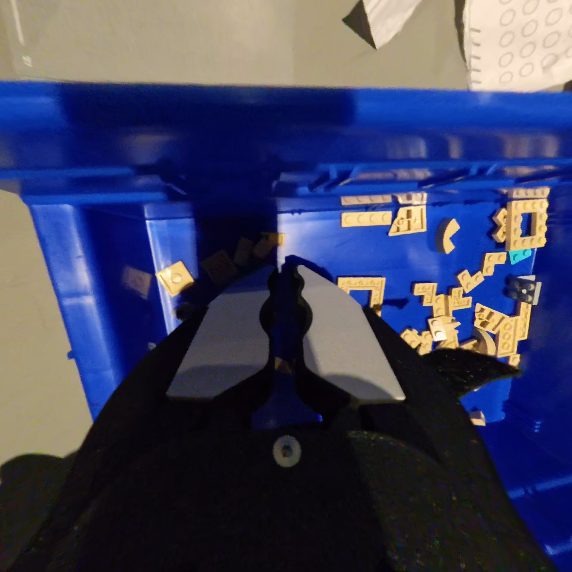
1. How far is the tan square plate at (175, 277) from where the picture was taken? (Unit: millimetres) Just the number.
139
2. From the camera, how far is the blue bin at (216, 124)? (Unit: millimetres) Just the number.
41
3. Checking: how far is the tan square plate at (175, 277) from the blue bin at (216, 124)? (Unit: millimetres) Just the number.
113
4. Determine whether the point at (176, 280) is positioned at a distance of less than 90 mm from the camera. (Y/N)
N
